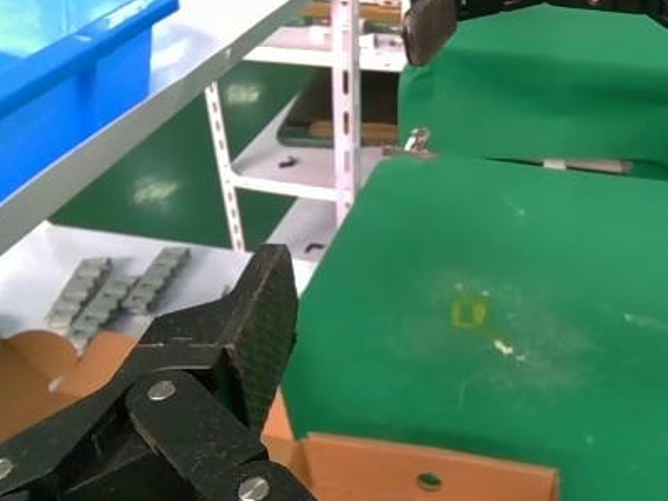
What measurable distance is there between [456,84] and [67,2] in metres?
0.90

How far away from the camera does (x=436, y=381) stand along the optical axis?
0.61m

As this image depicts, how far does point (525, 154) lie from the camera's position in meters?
1.28

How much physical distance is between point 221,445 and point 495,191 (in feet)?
2.52

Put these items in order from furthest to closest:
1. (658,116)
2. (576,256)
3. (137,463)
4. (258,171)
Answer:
(258,171), (658,116), (576,256), (137,463)

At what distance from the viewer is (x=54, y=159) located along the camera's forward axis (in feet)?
1.22

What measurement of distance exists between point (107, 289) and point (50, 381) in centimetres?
37.7

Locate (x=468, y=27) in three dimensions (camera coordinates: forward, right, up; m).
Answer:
(1.263, 0.240, 0.399)

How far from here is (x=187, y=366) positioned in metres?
0.12

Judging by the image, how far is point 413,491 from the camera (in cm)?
51.0

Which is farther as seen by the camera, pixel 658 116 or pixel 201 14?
pixel 658 116

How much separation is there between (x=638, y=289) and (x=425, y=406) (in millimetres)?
257

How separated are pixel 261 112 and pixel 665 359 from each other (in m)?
2.02

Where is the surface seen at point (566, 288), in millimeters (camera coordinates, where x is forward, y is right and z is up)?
(688, 228, -37)

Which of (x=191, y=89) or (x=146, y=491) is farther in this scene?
(x=191, y=89)

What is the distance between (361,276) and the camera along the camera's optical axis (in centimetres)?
72.5

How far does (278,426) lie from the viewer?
0.52 m

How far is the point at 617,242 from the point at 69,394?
1.731ft

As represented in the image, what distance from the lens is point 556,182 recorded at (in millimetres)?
842

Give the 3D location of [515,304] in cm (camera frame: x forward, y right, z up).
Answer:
(67.6, 17.3, -5.2)

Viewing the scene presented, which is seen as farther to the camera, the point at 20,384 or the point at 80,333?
the point at 80,333

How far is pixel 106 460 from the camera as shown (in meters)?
0.11

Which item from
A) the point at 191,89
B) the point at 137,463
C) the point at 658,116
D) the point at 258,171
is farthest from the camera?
the point at 258,171
